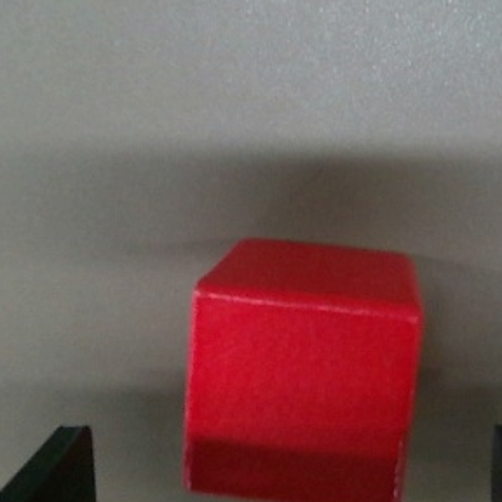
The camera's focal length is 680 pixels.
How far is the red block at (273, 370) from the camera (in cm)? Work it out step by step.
True span ≈ 4.8 cm
Edges: (190, 362), (413, 385)
Span in pixels = sqrt((413 - 190)^2 + (385 - 362)^2) = 224 px
Distance from the camera = focal length * true span / span in pixels = 680 * 4.8 / 224 = 14.6 cm
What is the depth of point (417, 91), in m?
0.181
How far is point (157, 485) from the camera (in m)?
0.202
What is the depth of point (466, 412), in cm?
19.3
